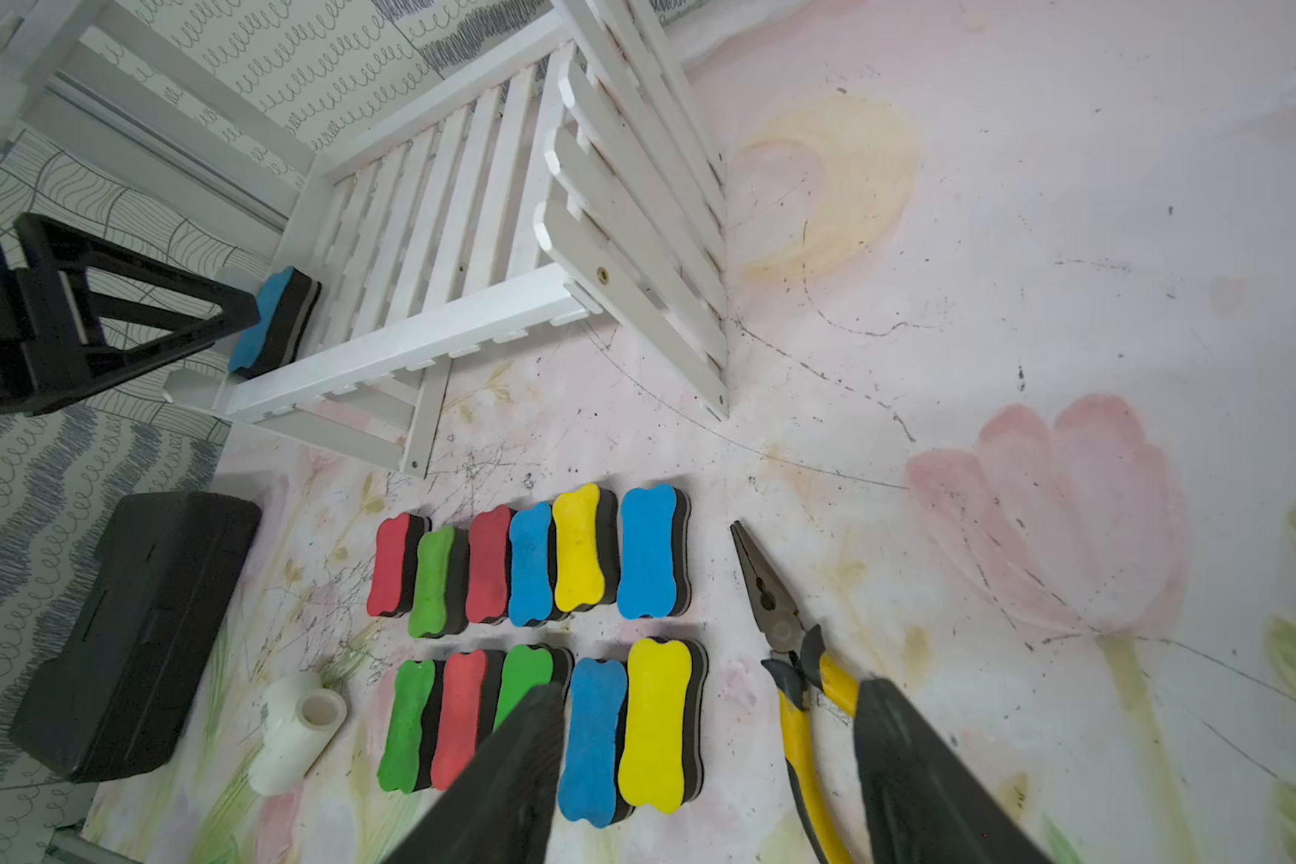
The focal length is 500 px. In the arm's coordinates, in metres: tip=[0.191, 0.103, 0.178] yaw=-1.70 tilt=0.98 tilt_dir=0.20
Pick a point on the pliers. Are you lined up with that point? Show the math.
Pliers: pixel (801, 663)
Spot straight below the gripper: (861, 692)
Error right in the picture ≈ -0.024 m
Error up in the picture ≈ 0.011 m
Picture right, in the arm's axes = (cos(yaw), sin(yaw)) = (cos(-1.70), sin(-1.70)) = (-0.129, -0.992)
Picture up, in the arm's axes = (-sin(yaw), cos(yaw)) = (0.992, -0.129)
Move = error right × picture right + error up × picture up = -0.024 × (-0.129, -0.992) + 0.011 × (0.992, -0.129) = (0.014, 0.022) m
New position = tip + move = (0.191, 0.103) + (0.014, 0.022) = (0.205, 0.125) m
Length of the move = √(0.014² + 0.022²) = 0.026 m
Lined up (within 0.02 m)? 0.026 ≥ 0.02, so no
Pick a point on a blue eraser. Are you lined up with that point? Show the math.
Blue eraser: pixel (589, 799)
Spot straight below the gripper: (861, 692)
Error right in the picture ≈ -0.138 m
Error up in the picture ≈ -0.048 m
Picture right, in the arm's axes = (cos(yaw), sin(yaw)) = (cos(-1.70), sin(-1.70)) = (-0.129, -0.992)
Picture up, in the arm's axes = (-sin(yaw), cos(yaw)) = (0.992, -0.129)
Move = error right × picture right + error up × picture up = -0.138 × (-0.129, -0.992) + (-0.048) × (0.992, -0.129) = (-0.030, 0.143) m
New position = tip + move = (0.191, 0.103) + (-0.030, 0.143) = (0.161, 0.246) m
Length of the move = √((-0.030)² + 0.143²) = 0.146 m
Lined up (within 0.02 m)? 0.146 ≥ 0.02, so no
